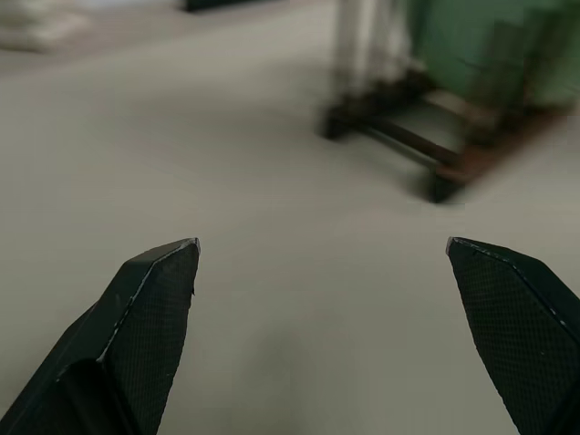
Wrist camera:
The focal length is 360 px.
If you stretched a string from point [547, 87] straight to point [155, 415], how long would it be (centimeters)? 28.2cm.
Nearer to camera: point [408, 182], or point [387, 136]? Point [408, 182].
What depth does the camera see point [170, 265] at (centimeters)? 8.2cm.
How far away from the viewer does point [529, 372] sit (centimeters)? 6.8cm.
Depth estimate for point [547, 87], please. Answer in centimeters. 23.2cm.
How far away from the viewer does point [155, 415] sit (centimeters)? 7.0cm.
